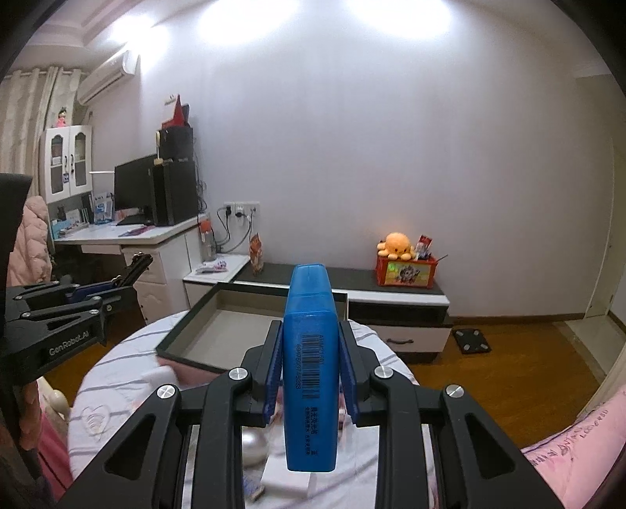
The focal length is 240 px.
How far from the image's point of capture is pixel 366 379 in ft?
0.231

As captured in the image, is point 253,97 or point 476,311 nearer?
point 253,97

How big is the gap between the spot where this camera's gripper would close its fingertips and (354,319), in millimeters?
1129

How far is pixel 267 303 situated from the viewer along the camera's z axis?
1.626ft

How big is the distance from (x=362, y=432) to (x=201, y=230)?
1421mm

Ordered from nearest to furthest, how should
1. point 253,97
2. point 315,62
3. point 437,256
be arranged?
point 315,62
point 253,97
point 437,256

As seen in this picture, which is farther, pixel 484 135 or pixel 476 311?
pixel 476 311

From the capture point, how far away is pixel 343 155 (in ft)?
4.080

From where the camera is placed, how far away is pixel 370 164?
1.241 metres

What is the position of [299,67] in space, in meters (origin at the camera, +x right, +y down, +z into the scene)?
(-0.049, -1.175, 1.048)

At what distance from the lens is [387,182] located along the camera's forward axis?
1266mm

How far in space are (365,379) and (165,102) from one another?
1647mm

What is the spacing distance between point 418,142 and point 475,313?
1.278 m

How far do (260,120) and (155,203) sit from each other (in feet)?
2.535

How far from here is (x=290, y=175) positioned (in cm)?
132.8

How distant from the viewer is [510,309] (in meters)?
1.418

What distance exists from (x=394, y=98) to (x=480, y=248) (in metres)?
1.085

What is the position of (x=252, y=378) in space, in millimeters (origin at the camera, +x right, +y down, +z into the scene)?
(-19, 37, 74)

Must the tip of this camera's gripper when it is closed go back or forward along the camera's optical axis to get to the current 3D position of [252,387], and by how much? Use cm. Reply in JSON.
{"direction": "back", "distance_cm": 5.9}

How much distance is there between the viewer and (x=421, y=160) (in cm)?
118.0

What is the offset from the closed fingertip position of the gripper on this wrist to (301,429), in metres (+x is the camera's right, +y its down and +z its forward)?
(-0.004, 0.030, -0.045)

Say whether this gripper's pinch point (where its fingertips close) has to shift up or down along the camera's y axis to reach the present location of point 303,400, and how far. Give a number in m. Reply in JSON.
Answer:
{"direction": "down", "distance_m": 0.017}

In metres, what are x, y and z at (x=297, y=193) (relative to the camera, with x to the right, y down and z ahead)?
(-0.065, -0.437, 1.363)

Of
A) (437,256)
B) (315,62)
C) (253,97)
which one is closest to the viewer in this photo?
(315,62)

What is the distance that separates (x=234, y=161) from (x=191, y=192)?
1.071 ft

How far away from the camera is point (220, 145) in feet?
4.258

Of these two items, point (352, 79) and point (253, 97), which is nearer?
point (352, 79)
